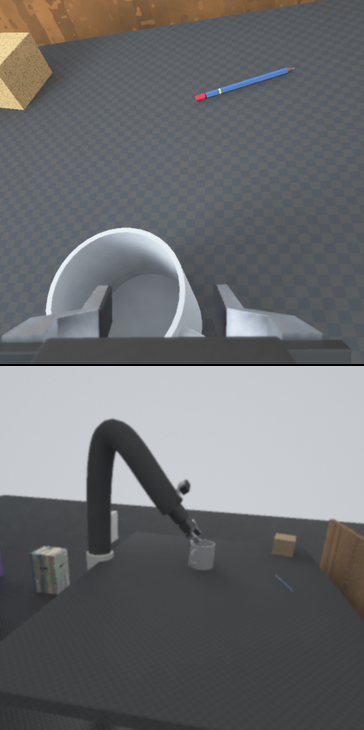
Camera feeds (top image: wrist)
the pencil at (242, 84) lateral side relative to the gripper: Right
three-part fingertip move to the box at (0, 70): 19.6 cm left / 17.2 cm up / 26.2 cm forward
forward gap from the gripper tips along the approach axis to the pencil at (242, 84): 23.4 cm
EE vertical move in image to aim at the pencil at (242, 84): Up
